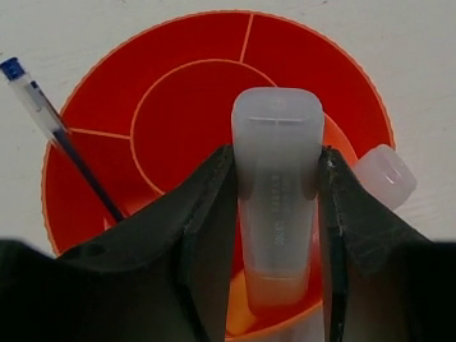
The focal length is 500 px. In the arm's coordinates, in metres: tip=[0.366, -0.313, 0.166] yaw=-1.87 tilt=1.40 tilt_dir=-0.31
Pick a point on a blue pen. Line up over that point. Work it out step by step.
Blue pen: pixel (38, 105)
Where the gripper would land: (278, 159)
Offset right in the image ~ -0.099 m
Offset up in the image ~ 0.041 m
Image right, in the arm's axes = (cos(yaw), sin(yaw)) = (cos(-1.87), sin(-1.87)) = (-0.295, -0.956)
Image up, in the arm's axes = (-sin(yaw), cos(yaw)) = (0.956, -0.295)
Move = offset right * image right + offset up * image up = -0.099 * (-0.295, -0.956) + 0.041 * (0.956, -0.295) = (0.068, 0.083) m
Goal = tip + move = (0.366, -0.313) + (0.068, 0.083) = (0.434, -0.230) m
Distance to move = sqrt(0.068**2 + 0.083**2) = 0.107 m
Lined up before the move (within 0.02 m)? 0.107 >= 0.02, so no
